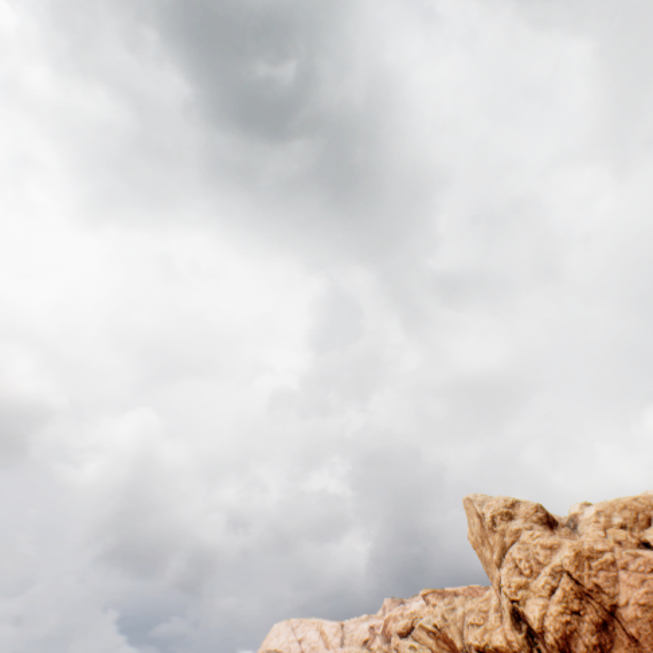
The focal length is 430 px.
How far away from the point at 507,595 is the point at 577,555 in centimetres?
978

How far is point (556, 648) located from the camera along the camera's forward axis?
43.3 meters

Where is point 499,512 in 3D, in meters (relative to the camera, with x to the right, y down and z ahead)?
(25.29, 26.92, 60.15)

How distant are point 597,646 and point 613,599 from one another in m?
4.80

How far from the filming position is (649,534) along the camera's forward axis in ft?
166

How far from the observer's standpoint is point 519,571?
5040 cm

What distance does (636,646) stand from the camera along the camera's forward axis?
4038cm

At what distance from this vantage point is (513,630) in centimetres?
4960

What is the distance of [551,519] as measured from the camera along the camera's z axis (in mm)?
59240

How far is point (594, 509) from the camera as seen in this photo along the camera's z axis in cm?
5810

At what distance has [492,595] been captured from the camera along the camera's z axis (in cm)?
6992

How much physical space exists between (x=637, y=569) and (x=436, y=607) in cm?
4353

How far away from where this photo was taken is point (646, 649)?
39.8 meters

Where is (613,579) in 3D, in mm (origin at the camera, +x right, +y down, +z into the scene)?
(31096, 27302, 43876)

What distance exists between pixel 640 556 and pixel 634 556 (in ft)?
1.75

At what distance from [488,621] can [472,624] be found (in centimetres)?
287

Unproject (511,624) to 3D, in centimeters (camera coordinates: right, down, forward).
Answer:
(2242, 3564, 4987)

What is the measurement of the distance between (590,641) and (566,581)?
545 cm
